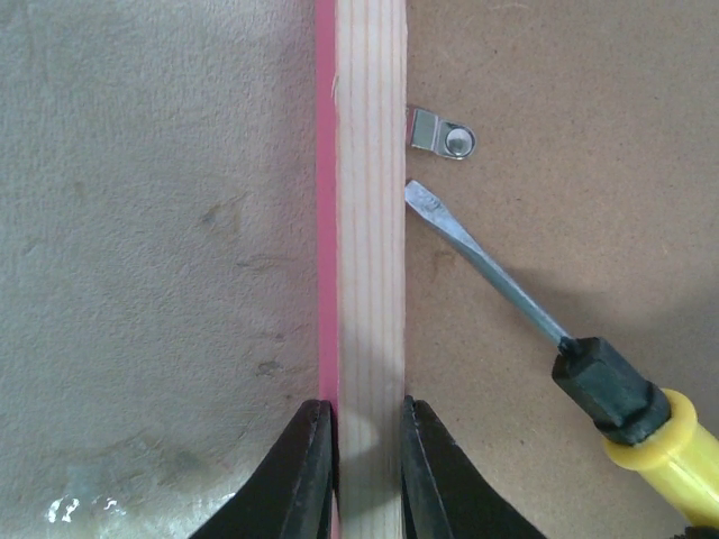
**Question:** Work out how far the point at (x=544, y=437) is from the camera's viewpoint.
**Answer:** 114mm, roughly.

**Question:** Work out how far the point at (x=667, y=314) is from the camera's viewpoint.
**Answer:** 122mm, roughly.

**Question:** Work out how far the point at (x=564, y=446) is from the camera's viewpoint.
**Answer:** 116mm, roughly.

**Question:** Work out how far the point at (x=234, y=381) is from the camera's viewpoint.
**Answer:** 99mm, roughly.

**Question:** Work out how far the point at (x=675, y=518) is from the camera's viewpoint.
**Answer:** 130mm, roughly.

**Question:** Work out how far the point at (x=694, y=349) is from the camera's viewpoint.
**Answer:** 126mm, roughly.

